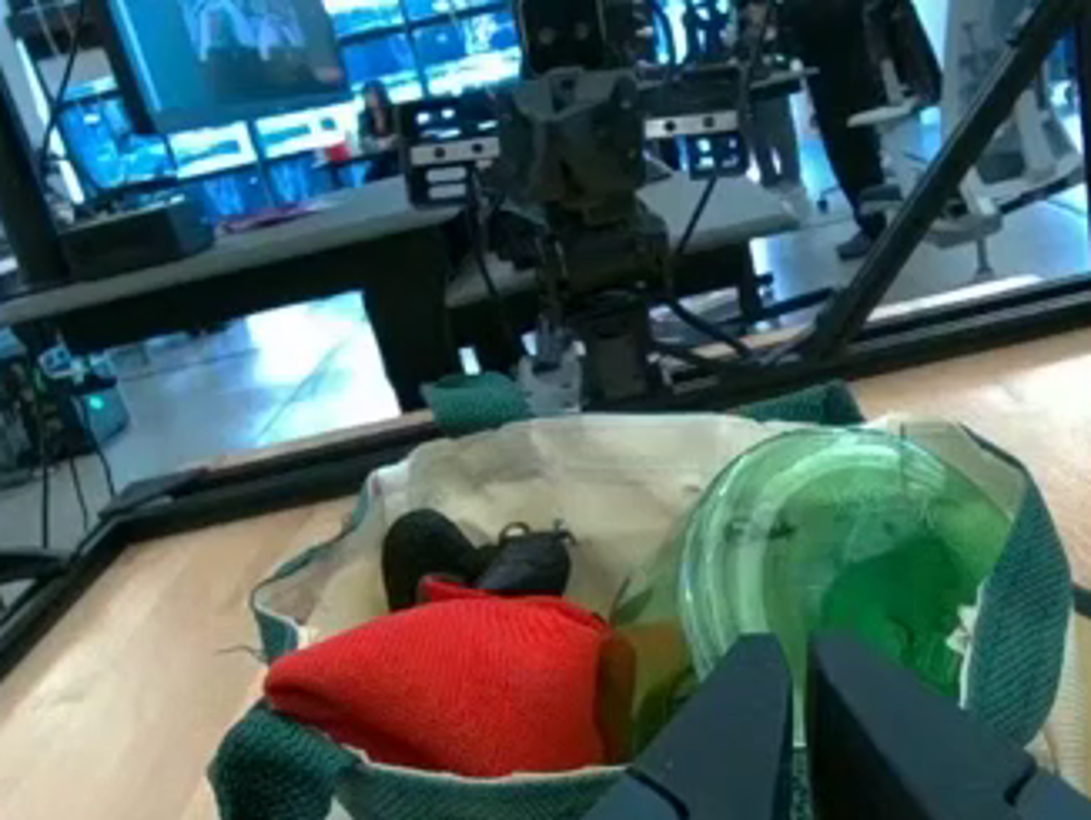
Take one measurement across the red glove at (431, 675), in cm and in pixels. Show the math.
True span ≈ 5.6 cm
Opposite edges: (290, 656), (601, 699)
Span in the image = sqrt((601 - 290)^2 + (699 - 656)^2) = 314 px
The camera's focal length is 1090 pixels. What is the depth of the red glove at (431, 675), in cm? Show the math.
Depth = focal length * true span / span in the image = 1090 * 5.6 / 314 = 19.4 cm
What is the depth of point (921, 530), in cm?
18.6
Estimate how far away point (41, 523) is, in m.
3.637
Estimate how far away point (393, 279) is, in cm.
107.5
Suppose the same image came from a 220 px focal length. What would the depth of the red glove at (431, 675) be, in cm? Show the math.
Depth = focal length * true span / span in the image = 220 * 5.6 / 314 = 3.9 cm
